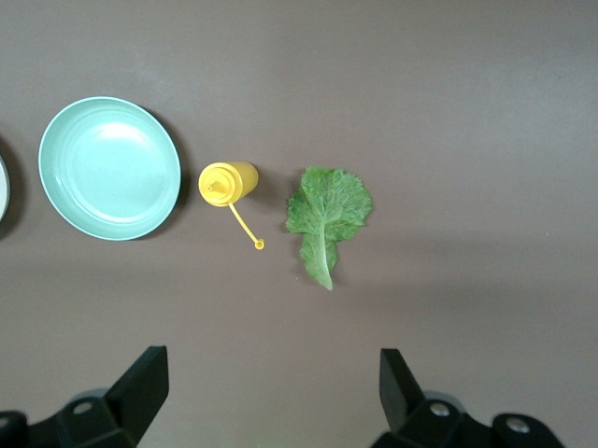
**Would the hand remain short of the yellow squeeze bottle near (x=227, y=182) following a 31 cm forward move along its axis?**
no

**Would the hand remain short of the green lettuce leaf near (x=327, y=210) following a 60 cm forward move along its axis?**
no

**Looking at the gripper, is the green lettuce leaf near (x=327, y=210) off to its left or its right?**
right

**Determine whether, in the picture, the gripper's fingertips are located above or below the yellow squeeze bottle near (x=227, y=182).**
below

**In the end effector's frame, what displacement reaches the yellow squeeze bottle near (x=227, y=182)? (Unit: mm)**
64 left, then 79 up, then 223 forward

